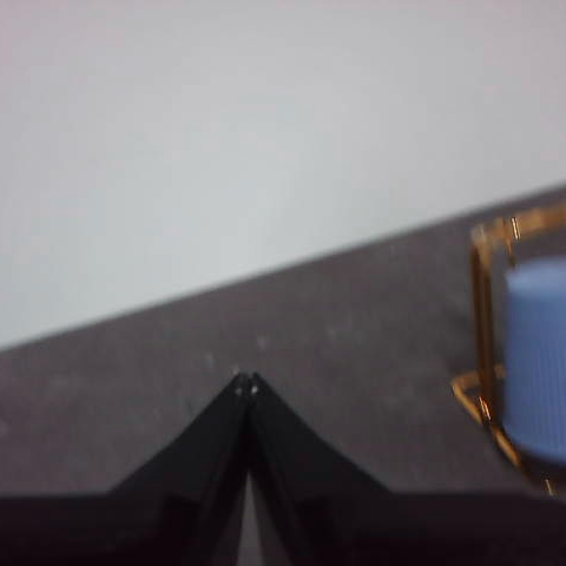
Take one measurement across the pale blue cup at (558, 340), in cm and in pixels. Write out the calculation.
True span: about 12.6 cm
Endpoints: (558, 257), (558, 462)
Span in the image = 462 - 257 = 205 px
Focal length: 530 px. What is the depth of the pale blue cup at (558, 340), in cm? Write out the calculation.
Distance from the camera = focal length * true span / span in the image = 530 * 12.6 / 205 = 32.6 cm
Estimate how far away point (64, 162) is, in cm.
69.4
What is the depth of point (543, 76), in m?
0.750
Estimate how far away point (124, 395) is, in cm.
59.1
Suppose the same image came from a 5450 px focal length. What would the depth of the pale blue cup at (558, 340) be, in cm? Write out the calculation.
Distance from the camera = focal length * true span / span in the image = 5450 * 12.6 / 205 = 335.0 cm
